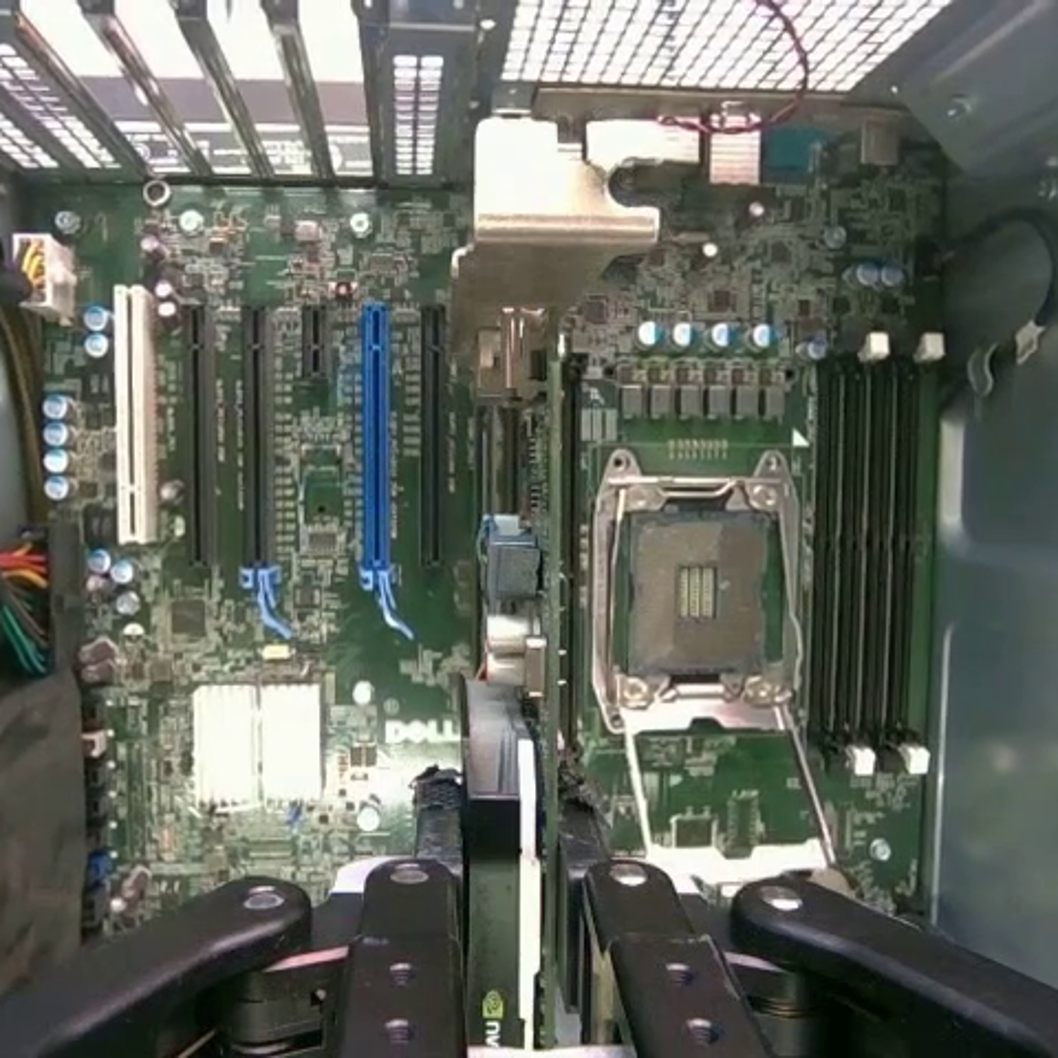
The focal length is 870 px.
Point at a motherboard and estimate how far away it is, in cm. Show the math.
Location: (300, 494)
Opposite edges: (86, 540), (929, 514)
Size in the image = sqrt((929 - 86)^2 + (540 - 514)^2) = 843 px
Physical size: about 30.4 cm
Distance = focal length * physical size / size in the image = 870 * 30.4 / 843 = 31.4 cm
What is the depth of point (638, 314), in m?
0.309
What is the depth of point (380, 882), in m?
0.104
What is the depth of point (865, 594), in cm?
32.0
